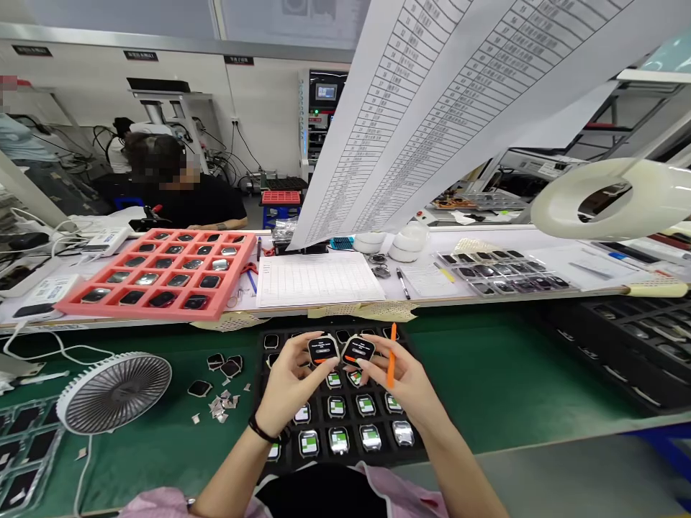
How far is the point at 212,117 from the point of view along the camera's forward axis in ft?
7.53

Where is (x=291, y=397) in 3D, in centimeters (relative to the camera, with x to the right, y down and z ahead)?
(-5.8, 19.8, 23.8)

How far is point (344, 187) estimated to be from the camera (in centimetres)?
23.2

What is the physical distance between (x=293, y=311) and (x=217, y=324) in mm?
199

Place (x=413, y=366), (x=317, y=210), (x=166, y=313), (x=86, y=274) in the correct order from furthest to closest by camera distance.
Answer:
(x=86, y=274)
(x=166, y=313)
(x=413, y=366)
(x=317, y=210)

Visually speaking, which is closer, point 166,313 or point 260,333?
point 166,313

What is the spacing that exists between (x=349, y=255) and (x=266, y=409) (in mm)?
521

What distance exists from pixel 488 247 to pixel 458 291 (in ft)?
1.07

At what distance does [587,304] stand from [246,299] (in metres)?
1.03

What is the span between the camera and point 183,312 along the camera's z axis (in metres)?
0.42

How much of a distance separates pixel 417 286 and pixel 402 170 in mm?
433

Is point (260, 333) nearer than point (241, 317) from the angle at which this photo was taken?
No

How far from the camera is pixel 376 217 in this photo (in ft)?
1.10

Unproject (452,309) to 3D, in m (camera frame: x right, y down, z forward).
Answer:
(0.337, 0.216, 0.785)

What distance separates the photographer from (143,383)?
16.47 inches

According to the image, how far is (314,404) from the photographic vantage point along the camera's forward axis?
0.52 metres

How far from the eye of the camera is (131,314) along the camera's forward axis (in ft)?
1.30

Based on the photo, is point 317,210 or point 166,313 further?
point 166,313

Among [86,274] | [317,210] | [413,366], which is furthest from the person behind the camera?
[86,274]

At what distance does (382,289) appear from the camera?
0.58m

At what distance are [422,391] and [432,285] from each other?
0.40 metres

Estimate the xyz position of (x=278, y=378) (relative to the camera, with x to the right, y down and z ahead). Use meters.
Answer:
(-0.079, 0.184, 0.257)

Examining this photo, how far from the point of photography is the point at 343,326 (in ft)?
2.37
